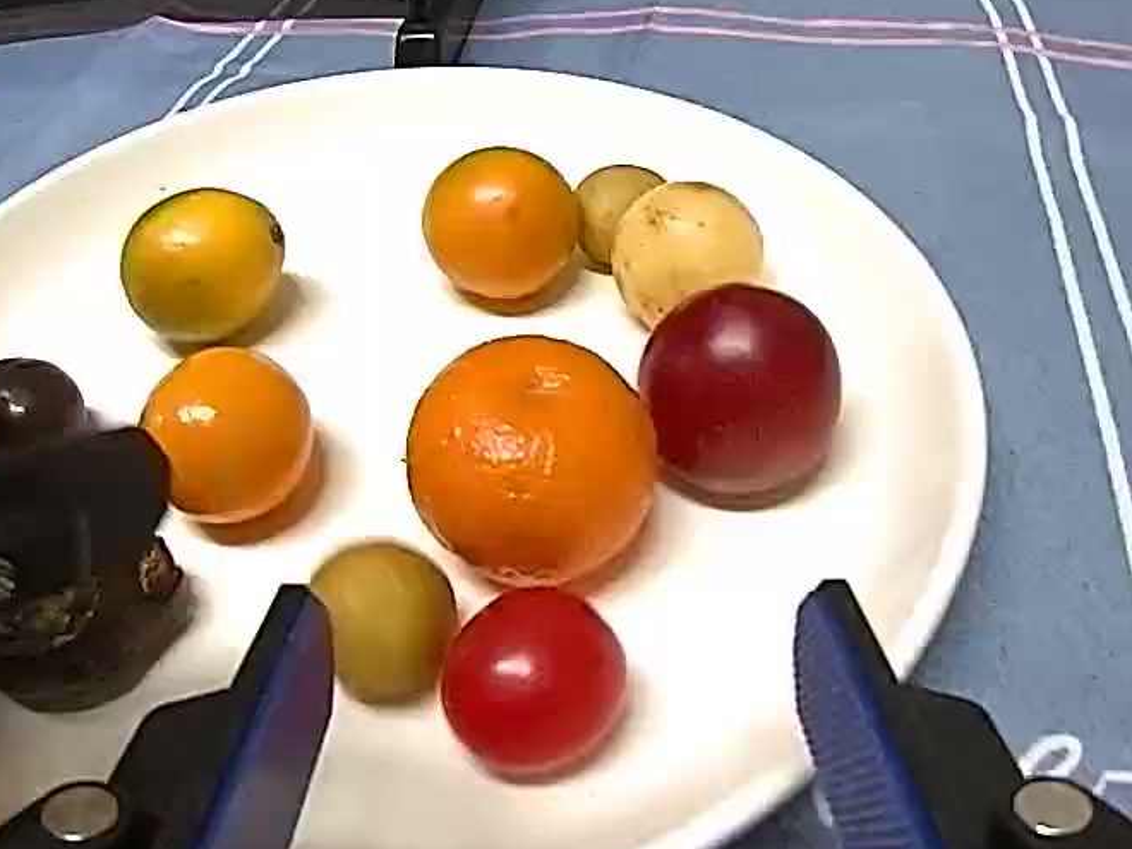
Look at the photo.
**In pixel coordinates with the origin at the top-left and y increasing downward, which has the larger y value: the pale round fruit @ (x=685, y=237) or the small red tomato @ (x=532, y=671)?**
The small red tomato

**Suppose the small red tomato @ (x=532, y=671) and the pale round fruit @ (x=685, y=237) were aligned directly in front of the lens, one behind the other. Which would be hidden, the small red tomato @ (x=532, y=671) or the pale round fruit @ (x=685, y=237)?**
The pale round fruit

